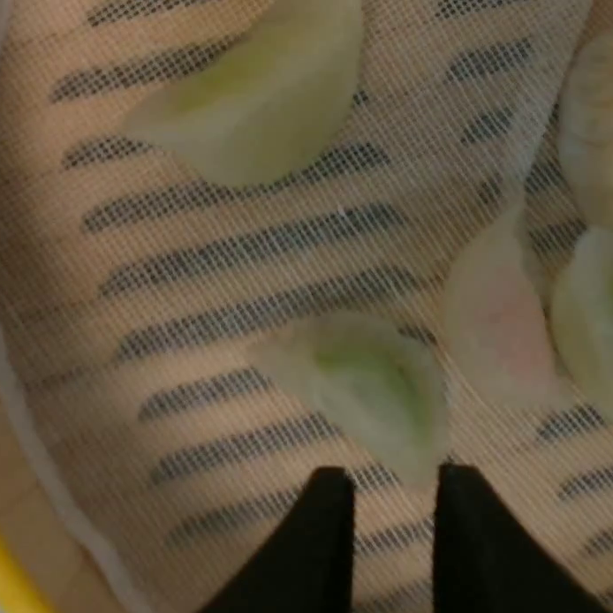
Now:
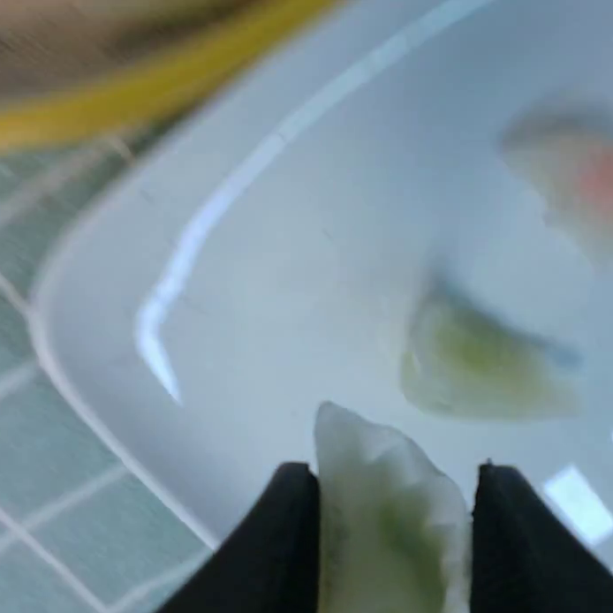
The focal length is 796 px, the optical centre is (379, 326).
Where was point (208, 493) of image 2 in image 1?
out of view
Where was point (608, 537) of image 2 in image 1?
out of view
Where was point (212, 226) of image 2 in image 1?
out of view
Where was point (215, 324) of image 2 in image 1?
out of view
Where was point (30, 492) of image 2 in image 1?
out of view
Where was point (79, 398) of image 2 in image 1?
out of view
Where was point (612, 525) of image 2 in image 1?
out of view
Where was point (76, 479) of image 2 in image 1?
out of view
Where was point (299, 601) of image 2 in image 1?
on the gripper
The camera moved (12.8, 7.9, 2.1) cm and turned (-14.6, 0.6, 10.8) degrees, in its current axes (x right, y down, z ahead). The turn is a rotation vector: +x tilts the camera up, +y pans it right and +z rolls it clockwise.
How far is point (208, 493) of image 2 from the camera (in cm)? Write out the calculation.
In image 1: out of view, so can't triangulate
Depth by eye: about 23.6 cm
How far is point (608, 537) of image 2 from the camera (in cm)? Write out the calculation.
In image 1: out of view, so can't triangulate
Depth by eye: about 26.3 cm
